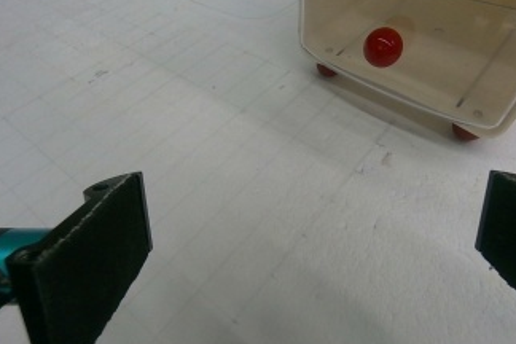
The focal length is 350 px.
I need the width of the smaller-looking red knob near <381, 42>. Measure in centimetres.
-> 1.6 cm
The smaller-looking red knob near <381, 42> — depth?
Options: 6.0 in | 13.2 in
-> 6.0 in
